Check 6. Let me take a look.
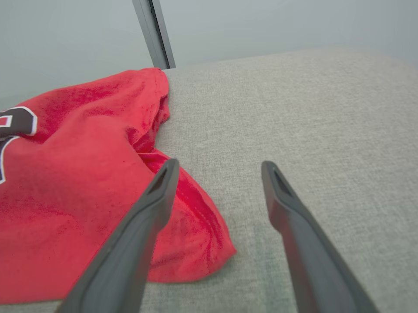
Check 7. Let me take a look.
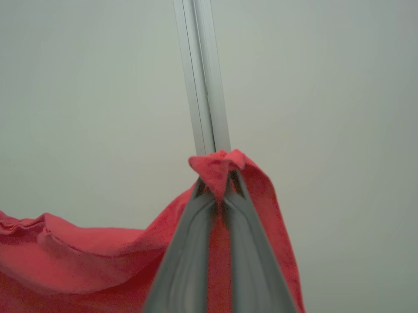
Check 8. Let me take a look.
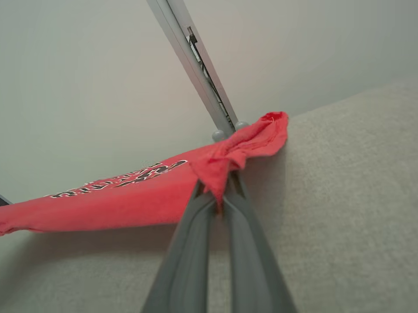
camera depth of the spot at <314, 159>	20.0 centimetres
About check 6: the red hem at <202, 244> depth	11.7 centimetres
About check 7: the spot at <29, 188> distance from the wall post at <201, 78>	52.0 centimetres
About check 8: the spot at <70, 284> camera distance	21.6 centimetres
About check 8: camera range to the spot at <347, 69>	45.8 centimetres
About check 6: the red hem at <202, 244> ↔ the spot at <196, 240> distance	0.4 centimetres
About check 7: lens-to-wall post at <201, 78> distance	41.1 centimetres
